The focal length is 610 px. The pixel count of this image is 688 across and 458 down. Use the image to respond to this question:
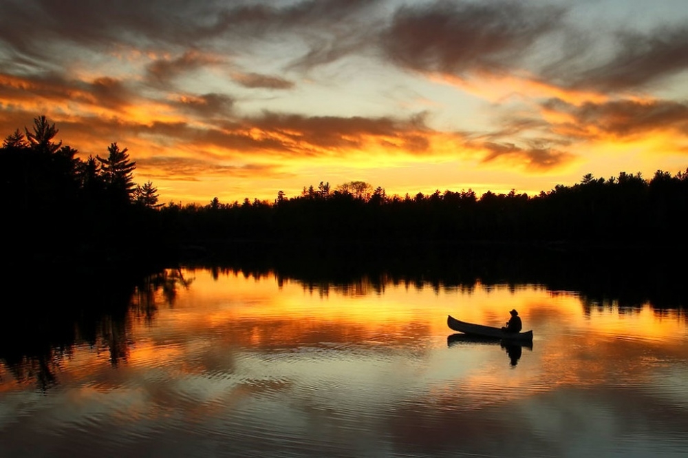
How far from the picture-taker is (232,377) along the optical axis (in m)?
19.3

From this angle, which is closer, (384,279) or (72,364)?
(72,364)

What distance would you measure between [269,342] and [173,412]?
9.24 m

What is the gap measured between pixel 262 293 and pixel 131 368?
2409 cm

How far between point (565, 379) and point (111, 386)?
13987mm

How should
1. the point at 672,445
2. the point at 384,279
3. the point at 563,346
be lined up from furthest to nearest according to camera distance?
1. the point at 384,279
2. the point at 563,346
3. the point at 672,445

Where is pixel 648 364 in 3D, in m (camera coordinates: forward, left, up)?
(21.06, -10.56, -4.70)

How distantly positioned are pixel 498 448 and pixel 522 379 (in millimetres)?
6084

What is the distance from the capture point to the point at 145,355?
74.0 ft

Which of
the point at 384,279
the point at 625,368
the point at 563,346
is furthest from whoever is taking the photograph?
the point at 384,279

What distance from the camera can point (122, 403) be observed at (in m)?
16.5

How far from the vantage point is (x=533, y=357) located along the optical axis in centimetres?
2234

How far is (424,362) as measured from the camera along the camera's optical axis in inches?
835

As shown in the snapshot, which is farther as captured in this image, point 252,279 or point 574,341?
point 252,279

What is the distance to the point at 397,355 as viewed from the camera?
2234 centimetres

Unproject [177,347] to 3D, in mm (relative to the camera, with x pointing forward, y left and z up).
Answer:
(24109, 6599, -4700)

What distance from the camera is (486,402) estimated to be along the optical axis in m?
16.6

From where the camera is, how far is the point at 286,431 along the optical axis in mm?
14258

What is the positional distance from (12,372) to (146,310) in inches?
586

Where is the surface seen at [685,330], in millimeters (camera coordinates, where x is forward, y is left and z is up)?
(27531, -15492, -4618)

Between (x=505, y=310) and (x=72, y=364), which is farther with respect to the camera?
(x=505, y=310)

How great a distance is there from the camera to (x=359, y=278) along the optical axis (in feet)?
179

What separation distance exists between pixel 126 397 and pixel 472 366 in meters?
11.1
